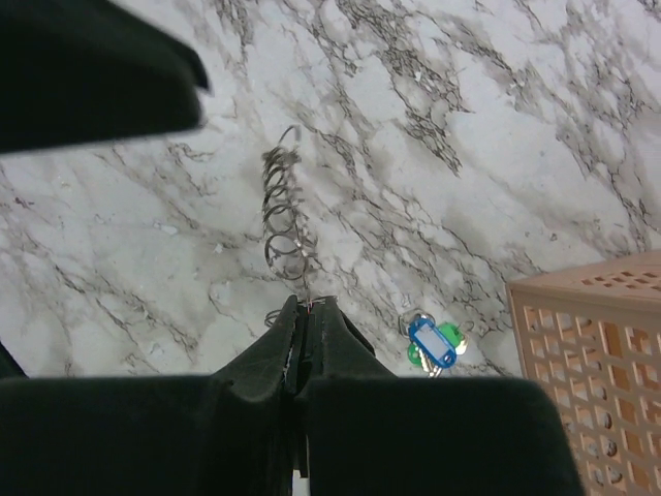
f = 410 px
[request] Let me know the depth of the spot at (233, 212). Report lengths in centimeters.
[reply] 32.7 centimeters.
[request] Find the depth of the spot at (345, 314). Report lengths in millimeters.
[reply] 335 millimeters.
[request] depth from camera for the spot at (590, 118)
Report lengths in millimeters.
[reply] 362 millimeters.
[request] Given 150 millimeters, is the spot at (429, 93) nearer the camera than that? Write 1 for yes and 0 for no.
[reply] 0
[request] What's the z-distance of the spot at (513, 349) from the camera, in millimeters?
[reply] 350 millimeters.
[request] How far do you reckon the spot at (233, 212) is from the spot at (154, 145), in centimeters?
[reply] 8.2 centimeters.
